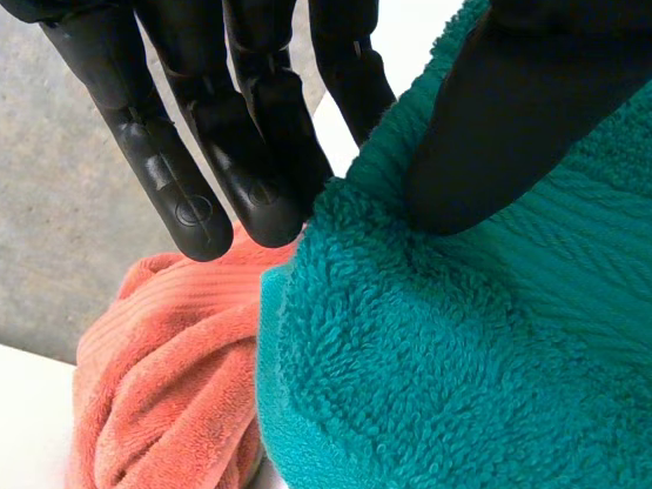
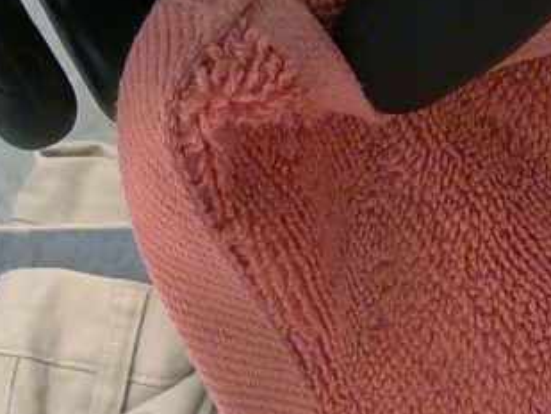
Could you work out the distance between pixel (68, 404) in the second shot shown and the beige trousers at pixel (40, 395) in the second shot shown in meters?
0.011 meters
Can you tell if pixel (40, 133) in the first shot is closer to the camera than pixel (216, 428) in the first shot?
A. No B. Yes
A
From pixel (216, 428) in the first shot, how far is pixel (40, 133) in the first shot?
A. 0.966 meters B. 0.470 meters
B
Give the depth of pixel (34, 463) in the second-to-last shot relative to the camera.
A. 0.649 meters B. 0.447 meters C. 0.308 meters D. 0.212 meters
B
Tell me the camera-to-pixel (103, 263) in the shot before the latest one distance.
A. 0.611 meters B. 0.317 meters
A
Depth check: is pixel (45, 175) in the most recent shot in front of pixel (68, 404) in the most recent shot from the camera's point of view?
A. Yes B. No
B
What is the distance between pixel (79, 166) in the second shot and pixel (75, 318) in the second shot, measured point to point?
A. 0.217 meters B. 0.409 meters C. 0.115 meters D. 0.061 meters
C
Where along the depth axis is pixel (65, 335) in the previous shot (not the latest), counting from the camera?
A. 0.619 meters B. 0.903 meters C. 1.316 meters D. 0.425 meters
A
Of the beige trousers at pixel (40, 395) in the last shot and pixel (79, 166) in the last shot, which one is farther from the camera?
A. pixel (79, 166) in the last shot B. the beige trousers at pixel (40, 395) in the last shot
A
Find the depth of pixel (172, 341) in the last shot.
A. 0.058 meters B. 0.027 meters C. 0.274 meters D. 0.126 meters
C
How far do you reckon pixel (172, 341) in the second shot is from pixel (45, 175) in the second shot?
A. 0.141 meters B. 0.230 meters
A
